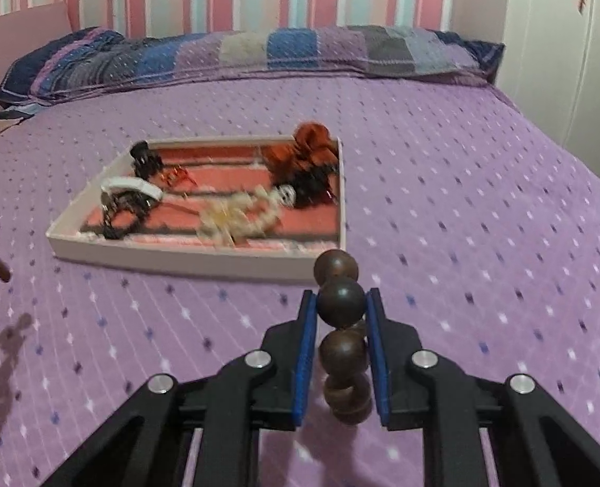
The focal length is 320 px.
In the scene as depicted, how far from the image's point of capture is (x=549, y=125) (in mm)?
929

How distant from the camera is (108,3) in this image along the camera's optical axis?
1.254 metres

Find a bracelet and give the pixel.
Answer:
(341, 331)

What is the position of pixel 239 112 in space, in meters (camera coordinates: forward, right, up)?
(0.646, -0.135, 0.277)

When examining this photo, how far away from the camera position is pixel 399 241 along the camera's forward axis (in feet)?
1.033

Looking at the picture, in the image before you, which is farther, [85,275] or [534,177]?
[534,177]

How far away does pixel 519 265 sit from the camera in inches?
10.70

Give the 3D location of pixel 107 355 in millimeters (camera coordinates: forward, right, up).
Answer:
(217, -157, -93)

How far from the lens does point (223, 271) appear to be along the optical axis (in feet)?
0.908

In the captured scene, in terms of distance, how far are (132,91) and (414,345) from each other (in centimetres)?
120.0

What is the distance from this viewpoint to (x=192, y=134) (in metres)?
0.555

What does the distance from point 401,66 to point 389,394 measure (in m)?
1.086

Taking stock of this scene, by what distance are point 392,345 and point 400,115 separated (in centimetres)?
63.5

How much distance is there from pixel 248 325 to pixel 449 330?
0.513ft

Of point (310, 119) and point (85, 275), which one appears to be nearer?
point (85, 275)

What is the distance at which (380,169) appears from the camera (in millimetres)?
430

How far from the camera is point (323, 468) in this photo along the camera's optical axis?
155 millimetres

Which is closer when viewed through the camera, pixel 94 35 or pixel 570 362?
pixel 570 362
